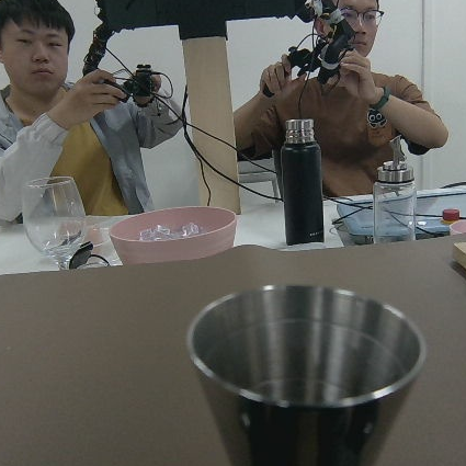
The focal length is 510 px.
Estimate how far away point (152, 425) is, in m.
0.304
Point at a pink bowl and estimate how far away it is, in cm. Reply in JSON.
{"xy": [179, 217], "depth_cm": 86.7}
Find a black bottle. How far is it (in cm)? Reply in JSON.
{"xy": [300, 155], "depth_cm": 87.2}
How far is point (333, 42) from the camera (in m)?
1.193
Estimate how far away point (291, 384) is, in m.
0.215
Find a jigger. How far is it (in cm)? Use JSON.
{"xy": [308, 368], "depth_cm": 21.5}
